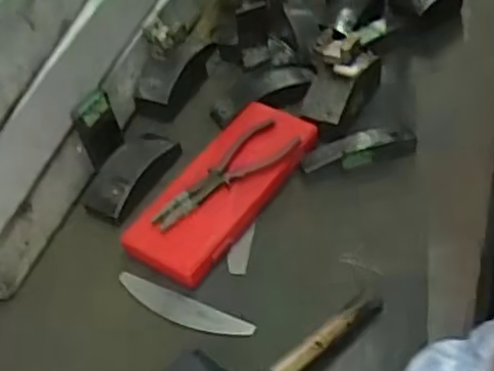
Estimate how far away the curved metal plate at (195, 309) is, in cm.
70.1
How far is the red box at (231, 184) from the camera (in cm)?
77.8
